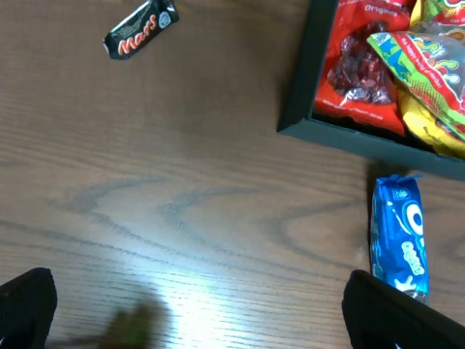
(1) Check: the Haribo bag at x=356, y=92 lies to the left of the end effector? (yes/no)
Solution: No
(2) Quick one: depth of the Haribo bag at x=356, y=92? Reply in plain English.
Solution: The picture puts the Haribo bag at x=356, y=92 at a depth of 29.1 cm.
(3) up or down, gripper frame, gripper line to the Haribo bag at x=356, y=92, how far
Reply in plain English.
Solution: Measured in the wrist cam image, the Haribo bag at x=356, y=92's vertical distance from the end effector's aim line is 1.3 cm up.
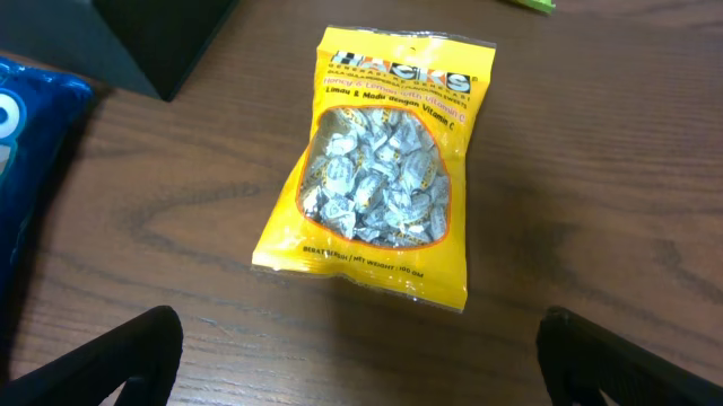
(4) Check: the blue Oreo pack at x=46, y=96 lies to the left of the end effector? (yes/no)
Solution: Yes
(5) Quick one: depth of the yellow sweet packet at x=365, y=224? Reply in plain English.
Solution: The picture puts the yellow sweet packet at x=365, y=224 at a depth of 18.6 cm.
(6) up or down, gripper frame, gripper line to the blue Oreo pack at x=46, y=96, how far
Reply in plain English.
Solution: Measured in the wrist cam image, the blue Oreo pack at x=46, y=96's vertical distance from the end effector's aim line is 4.0 cm up.
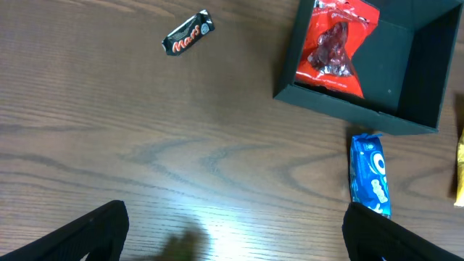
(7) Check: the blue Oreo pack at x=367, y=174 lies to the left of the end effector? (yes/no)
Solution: No
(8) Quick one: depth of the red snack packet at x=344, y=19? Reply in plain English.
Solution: The picture puts the red snack packet at x=344, y=19 at a depth of 32.9 cm.
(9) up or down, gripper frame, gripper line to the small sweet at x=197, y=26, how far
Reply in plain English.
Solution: Measured in the wrist cam image, the small sweet at x=197, y=26's vertical distance from the end effector's aim line is 5.8 cm up.
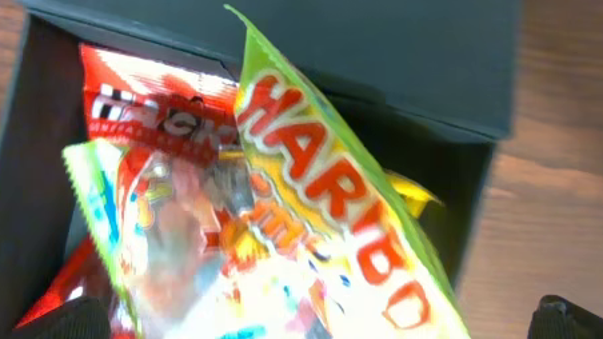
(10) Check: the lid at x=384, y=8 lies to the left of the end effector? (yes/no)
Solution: No
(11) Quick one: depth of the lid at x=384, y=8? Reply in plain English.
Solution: The picture puts the lid at x=384, y=8 at a depth of 18.3 cm.
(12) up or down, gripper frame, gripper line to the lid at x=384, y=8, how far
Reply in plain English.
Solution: Measured in the wrist cam image, the lid at x=384, y=8's vertical distance from the end effector's aim line is 5.8 cm up.
